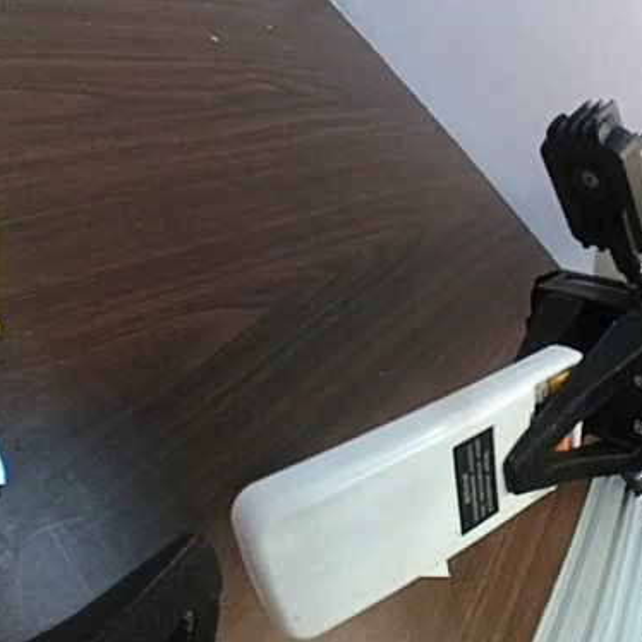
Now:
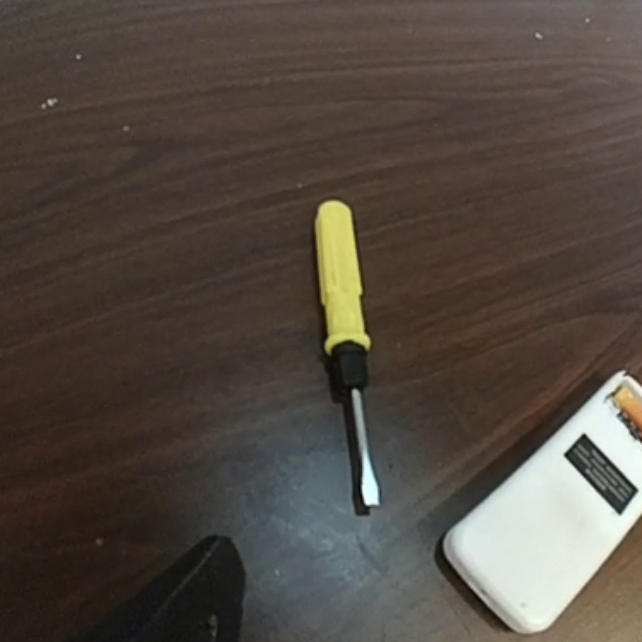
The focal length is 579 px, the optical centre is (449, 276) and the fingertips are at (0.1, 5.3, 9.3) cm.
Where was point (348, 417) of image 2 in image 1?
out of view
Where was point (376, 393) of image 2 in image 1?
[4, 378]
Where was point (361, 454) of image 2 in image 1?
out of view
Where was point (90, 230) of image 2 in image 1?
out of view
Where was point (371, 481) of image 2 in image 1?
out of view
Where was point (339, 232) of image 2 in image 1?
out of view
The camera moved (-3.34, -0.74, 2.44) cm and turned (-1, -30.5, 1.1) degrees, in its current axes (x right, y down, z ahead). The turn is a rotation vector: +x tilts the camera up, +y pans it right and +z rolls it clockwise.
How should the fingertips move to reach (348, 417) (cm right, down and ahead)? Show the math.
In image 1: out of view, so can't triangulate
Depth ≈ 22.8 cm
Right of the camera ≈ -4.1 cm
Down from the camera ≈ 5.7 cm
From the fingertips = (right, down, depth) - fingertips = (-4.1, 5.7, 22.8) - (0.1, 5.3, 9.3) = (-4.2, 0.4, 13.5) cm
Between the fingers? no
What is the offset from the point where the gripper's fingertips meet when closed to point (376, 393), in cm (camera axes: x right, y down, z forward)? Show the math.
In image 1: (4, 378)
Lens distortion: too large to triangulate
Depth ≈ 24.3 cm
Right of the camera = (x - centre x) * depth / focal length = (376 - 449) * 24.3 / 579 = -3.1 cm
Down from the camera = (y - centre y) * depth / focal length = (393 - 276) * 24.3 / 579 = 4.9 cm
From the fingertips = (right, down, depth) - fingertips = (-3.1, 4.9, 24.3) - (0.1, 5.3, 9.3) = (-3.2, -0.4, 15.0) cm
Between the fingers? no
